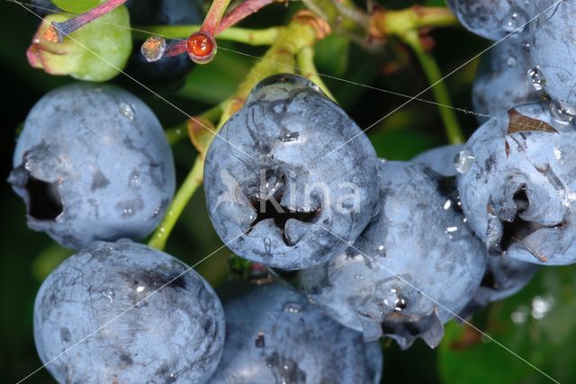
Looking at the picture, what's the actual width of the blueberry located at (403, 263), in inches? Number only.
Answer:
0.5
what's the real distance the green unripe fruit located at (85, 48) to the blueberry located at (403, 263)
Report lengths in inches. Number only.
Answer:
1.1
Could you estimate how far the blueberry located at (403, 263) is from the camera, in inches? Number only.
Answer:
3.7
